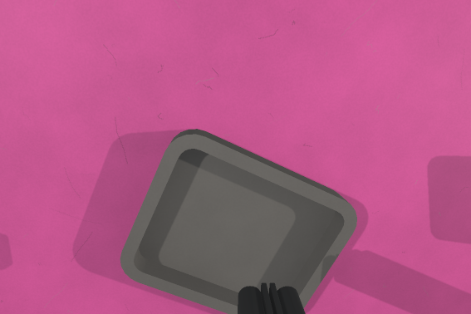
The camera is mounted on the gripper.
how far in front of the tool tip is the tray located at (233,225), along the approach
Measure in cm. ~5.6 cm
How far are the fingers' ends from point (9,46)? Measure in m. ~0.143 m
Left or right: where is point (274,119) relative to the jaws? right
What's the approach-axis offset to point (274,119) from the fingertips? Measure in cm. ~5.9 cm
